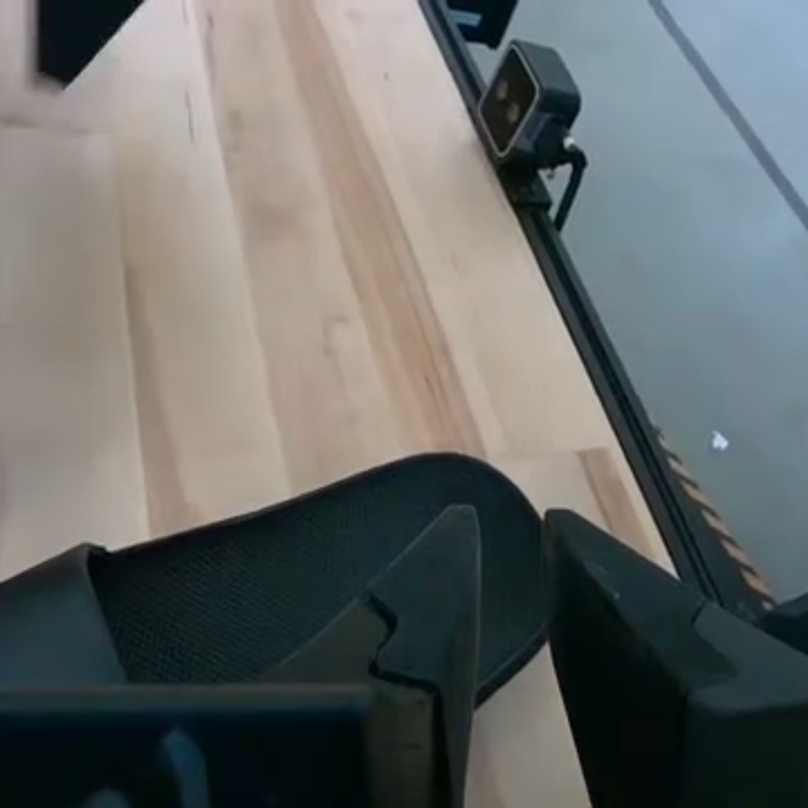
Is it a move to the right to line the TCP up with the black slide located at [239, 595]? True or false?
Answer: False
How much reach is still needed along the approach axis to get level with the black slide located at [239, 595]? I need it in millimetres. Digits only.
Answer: 75
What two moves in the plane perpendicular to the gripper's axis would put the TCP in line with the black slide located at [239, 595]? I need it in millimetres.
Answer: left by 68 / down by 61
